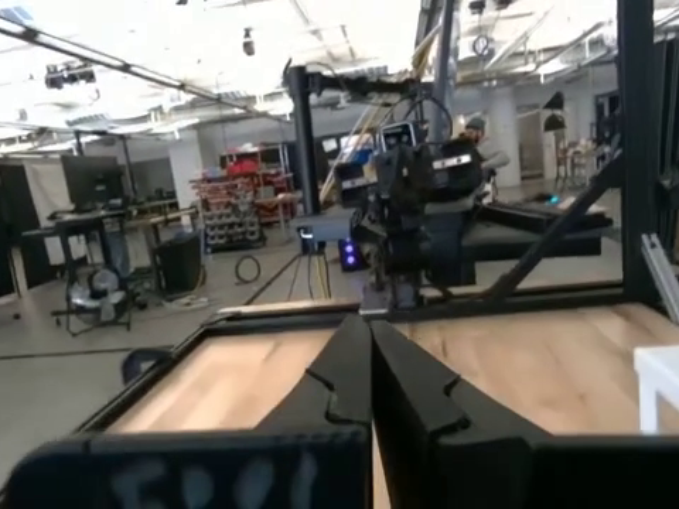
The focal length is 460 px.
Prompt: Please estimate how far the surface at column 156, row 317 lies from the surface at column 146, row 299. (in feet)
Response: 1.7

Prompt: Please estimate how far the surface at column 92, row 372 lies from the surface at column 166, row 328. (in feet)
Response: 1.8

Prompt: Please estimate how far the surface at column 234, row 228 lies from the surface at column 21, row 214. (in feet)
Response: 6.8

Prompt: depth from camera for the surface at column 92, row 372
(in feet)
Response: 8.5

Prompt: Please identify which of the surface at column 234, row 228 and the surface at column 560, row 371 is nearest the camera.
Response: surface at column 560, row 371

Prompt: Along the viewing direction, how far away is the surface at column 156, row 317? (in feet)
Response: 10.8

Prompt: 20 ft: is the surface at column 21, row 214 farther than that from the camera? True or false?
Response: False.

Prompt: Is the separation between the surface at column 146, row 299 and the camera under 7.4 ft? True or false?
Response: False.

